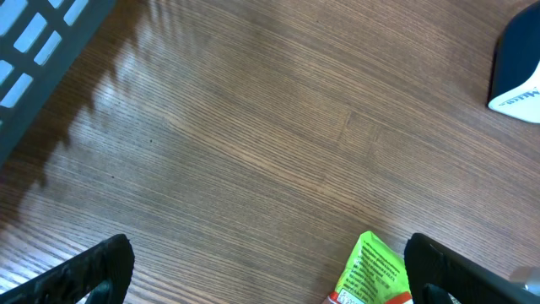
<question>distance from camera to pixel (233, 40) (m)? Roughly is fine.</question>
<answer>Estimated at 0.28 m.</answer>
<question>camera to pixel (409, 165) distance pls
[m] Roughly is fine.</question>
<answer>0.30 m.</answer>
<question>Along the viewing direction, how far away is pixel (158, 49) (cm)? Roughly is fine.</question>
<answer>Approximately 26 cm.</answer>
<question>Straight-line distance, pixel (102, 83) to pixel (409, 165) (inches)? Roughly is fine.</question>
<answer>Around 12 in, point to point.</answer>
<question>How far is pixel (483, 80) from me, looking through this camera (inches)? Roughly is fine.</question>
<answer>13 in from the camera.</answer>
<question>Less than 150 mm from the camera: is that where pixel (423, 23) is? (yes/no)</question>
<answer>no</answer>
